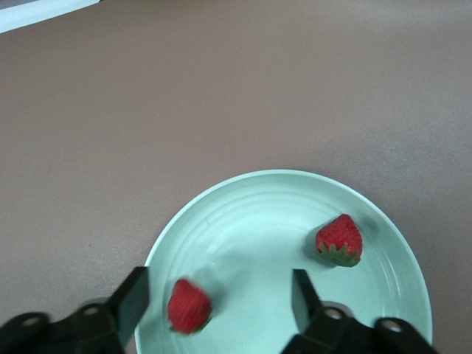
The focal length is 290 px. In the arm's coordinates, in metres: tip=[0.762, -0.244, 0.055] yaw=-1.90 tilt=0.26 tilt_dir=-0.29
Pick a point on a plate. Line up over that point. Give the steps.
Plate: at (238, 240)
Spot straight below the gripper: (225, 274)
Offset right in the image ≈ 0.011 m
Offset up in the image ≈ 0.025 m
Image right, in the arm's axes = (cos(yaw), sin(yaw)) = (cos(-1.90), sin(-1.90)) = (-0.323, -0.946)
Image up, in the arm's axes = (-sin(yaw), cos(yaw)) = (0.946, -0.323)
Move = offset right × image right + offset up × image up = 0.011 × (-0.323, -0.946) + 0.025 × (0.946, -0.323) = (0.020, -0.018) m
Goal = tip + move = (0.762, -0.244) + (0.020, -0.018) = (0.782, -0.262) m
Distance to move = √(0.020² + (-0.018)²) = 0.027 m
Lined up to begin with (within 0.02 m)? 0.027 ≥ 0.02, so no
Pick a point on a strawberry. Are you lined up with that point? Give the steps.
Strawberry: at (338, 241)
Spot straight below the gripper: (225, 274)
Offset right in the image ≈ 0.078 m
Offset up in the image ≈ 0.023 m
Image right, in the arm's axes = (cos(yaw), sin(yaw)) = (cos(-1.90), sin(-1.90)) = (-0.323, -0.946)
Image up, in the arm's axes = (-sin(yaw), cos(yaw)) = (0.946, -0.323)
Move = offset right × image right + offset up × image up = 0.078 × (-0.323, -0.946) + 0.023 × (0.946, -0.323) = (-0.003, -0.081) m
Goal = tip + move = (0.762, -0.244) + (-0.003, -0.081) = (0.759, -0.325) m
Distance to move = √((-0.003)² + (-0.081)²) = 0.081 m
Lined up (within 0.02 m)? 0.081 ≥ 0.02, so no
